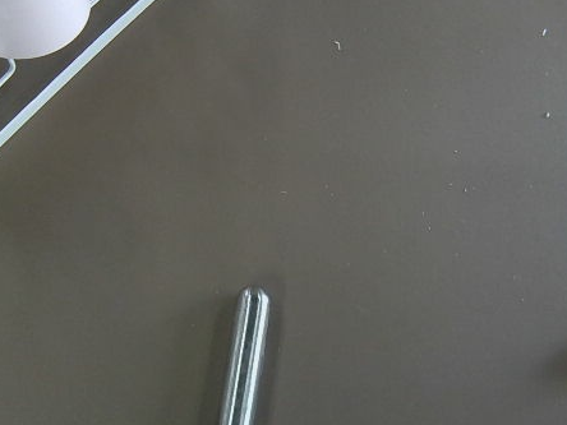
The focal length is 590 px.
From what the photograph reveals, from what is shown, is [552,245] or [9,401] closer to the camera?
[9,401]

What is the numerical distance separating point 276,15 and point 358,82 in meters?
0.081

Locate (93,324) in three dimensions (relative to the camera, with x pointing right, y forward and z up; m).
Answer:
(-0.127, 0.401, -0.075)

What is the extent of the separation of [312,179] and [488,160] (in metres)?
0.140

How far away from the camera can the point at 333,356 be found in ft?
1.369

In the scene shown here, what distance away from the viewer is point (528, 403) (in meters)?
0.429

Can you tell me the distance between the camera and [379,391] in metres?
0.417

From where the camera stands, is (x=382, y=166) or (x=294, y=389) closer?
(x=294, y=389)

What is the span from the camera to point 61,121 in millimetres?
421

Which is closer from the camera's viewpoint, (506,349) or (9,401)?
(9,401)

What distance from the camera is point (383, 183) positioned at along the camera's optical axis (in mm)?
444

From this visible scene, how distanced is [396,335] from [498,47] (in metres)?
0.245

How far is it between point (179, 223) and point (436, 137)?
0.205 metres

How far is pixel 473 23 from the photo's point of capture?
0.475 m

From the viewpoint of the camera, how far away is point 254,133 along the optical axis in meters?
0.438

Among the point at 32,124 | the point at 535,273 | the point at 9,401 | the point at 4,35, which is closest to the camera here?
the point at 4,35

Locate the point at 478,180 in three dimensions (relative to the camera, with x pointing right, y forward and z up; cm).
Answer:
(15.0, 45.3, 2.5)

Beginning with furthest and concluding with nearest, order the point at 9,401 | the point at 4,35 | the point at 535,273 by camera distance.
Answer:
the point at 535,273 > the point at 9,401 > the point at 4,35

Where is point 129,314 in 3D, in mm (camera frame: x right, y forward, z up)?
(-104, 405, -69)

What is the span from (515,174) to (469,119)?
0.183ft

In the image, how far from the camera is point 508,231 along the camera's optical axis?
1.474 ft

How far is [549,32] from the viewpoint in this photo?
1.584ft

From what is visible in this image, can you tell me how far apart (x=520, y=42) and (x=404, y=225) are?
184 mm
